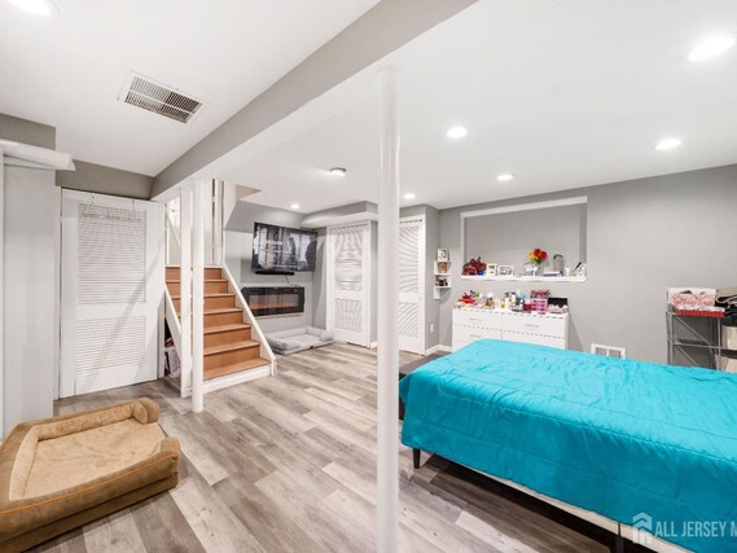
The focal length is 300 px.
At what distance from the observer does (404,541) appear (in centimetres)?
153

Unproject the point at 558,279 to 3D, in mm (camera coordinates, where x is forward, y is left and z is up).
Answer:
(4259, -2578, -35)

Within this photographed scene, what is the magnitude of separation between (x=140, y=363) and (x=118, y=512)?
7.56 ft

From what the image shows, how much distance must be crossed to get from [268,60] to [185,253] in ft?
7.10

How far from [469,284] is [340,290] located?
2.36 metres

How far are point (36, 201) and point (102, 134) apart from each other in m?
0.74

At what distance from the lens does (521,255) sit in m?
4.68

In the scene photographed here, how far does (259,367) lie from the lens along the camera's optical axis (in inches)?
148

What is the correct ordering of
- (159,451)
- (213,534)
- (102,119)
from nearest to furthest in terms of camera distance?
(213,534) < (159,451) < (102,119)

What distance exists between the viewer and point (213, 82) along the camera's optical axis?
5.92ft

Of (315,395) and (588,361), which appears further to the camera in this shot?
(315,395)

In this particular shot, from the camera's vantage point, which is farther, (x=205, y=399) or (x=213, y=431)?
(x=205, y=399)

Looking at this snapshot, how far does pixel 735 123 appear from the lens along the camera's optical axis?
2.38 m

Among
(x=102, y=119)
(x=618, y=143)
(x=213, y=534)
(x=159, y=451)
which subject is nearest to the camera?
(x=213, y=534)

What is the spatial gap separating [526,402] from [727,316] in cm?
298

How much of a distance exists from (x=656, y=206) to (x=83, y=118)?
564 cm

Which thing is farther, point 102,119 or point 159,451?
point 102,119

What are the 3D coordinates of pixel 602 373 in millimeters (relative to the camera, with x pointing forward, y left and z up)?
(2195, -1627, -679)

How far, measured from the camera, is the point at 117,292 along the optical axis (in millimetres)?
3304

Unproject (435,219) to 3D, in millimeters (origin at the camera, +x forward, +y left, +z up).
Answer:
(5258, -1132, 982)

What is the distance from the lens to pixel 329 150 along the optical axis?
2.79 meters

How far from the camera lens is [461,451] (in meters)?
1.82

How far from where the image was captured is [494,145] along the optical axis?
2.71m
